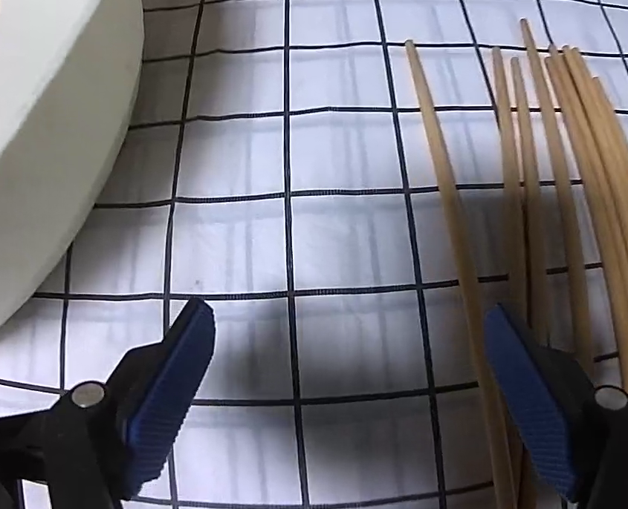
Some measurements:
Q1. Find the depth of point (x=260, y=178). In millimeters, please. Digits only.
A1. 179

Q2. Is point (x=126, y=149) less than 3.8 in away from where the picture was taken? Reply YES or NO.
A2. NO

